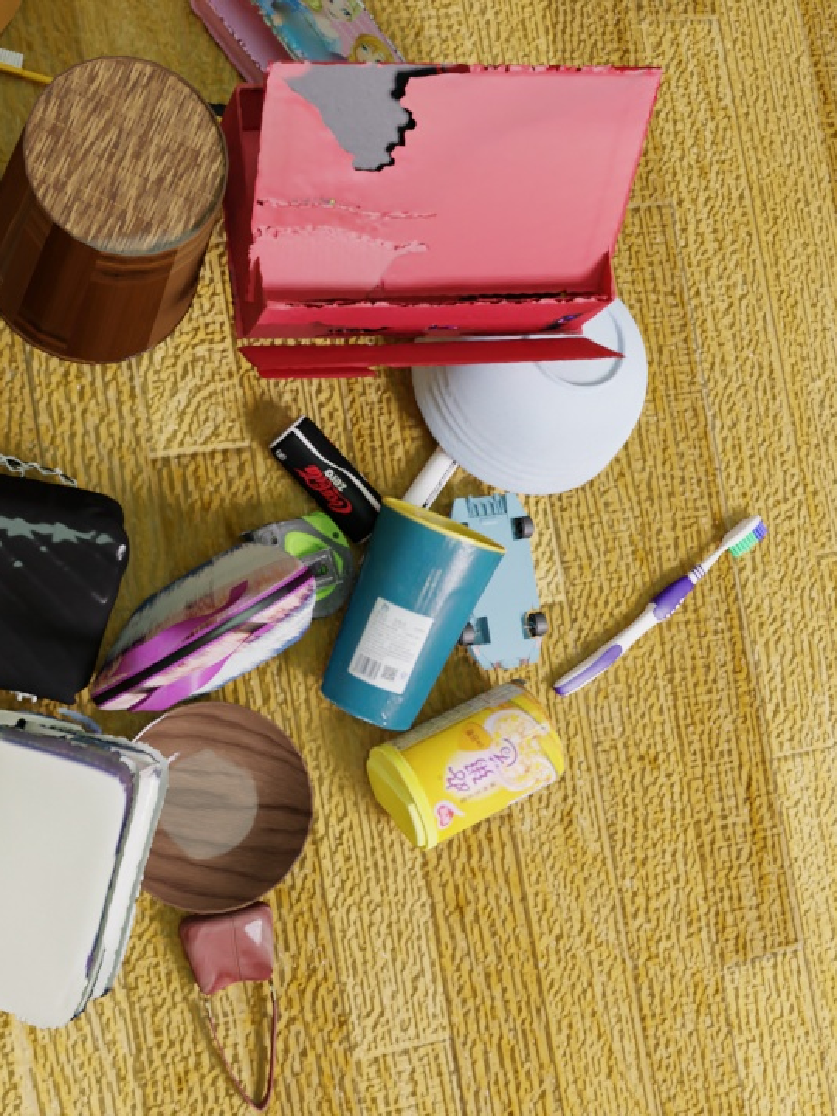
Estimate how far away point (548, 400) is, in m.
0.827
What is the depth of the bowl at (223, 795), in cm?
82.3
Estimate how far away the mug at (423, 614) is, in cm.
83.1
